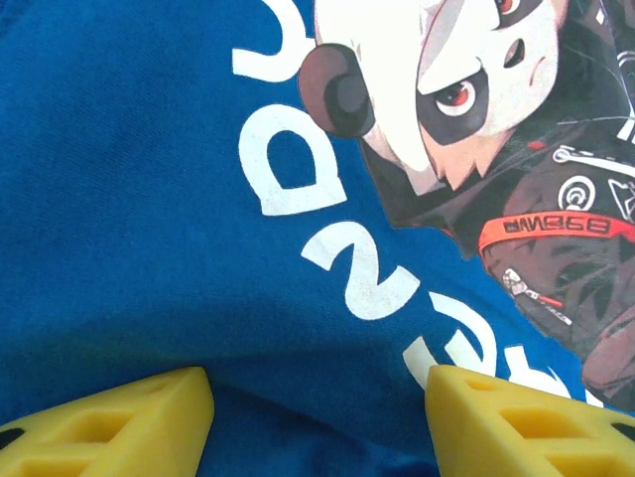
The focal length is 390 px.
Between the point at (220, 379) and the point at (154, 451), the one that comes first in depth is the point at (154, 451).
The point at (68, 307) lies at roughly 0.08 m from the camera.
Measured in 3D, the distance from the point at (154, 451) to the point at (220, 379) is 0.03 m.
Between the point at (256, 391) and the point at (145, 450), the greater distance from the camera belongs to the point at (256, 391).
Judging by eye, the point at (88, 324) is 0.08 m from the camera.
Measured in 3D, the distance from the point at (256, 391) to the point at (88, 324) is 0.04 m.
In this image, the depth of the point at (102, 343) is roughly 0.08 m.
The distance separating the point at (68, 307) and the point at (102, 343) is roughly 0.01 m.
